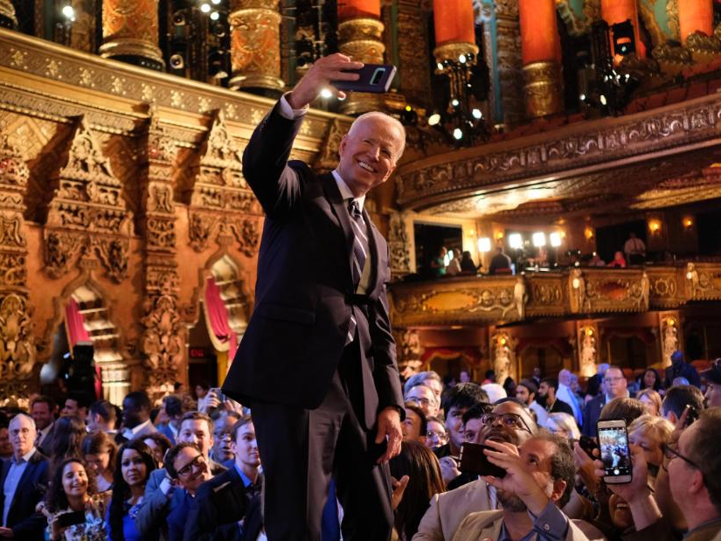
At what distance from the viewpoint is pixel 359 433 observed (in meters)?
2.49

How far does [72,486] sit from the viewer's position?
199 inches

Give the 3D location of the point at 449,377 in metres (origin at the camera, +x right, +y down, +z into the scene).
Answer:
(1.81, 2.17, 18.39)

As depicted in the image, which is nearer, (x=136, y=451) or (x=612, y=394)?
(x=136, y=451)

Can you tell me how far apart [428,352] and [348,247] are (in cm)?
1718

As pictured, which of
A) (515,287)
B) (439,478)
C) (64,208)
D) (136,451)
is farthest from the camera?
(515,287)

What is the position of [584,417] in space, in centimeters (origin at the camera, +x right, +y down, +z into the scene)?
(224, 147, 909)

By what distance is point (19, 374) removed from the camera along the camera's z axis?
38.2 ft

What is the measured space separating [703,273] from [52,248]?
13.1m

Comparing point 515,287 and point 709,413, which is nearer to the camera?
point 709,413

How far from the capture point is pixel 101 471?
17.7 feet

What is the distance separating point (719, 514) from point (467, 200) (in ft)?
53.6

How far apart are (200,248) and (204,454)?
364 inches

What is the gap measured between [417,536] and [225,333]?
42.7ft

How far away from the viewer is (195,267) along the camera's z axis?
46.5 ft

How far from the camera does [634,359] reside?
2060 cm

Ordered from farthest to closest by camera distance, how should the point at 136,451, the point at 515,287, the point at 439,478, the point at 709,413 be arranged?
the point at 515,287
the point at 136,451
the point at 439,478
the point at 709,413

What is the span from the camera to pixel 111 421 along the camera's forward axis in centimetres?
783

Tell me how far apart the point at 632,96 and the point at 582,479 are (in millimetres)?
14377

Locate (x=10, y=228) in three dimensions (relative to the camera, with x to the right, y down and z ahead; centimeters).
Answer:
(-464, -56, 1181)

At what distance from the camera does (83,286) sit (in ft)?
41.8

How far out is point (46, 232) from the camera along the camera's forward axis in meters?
12.2

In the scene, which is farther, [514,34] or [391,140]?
[514,34]
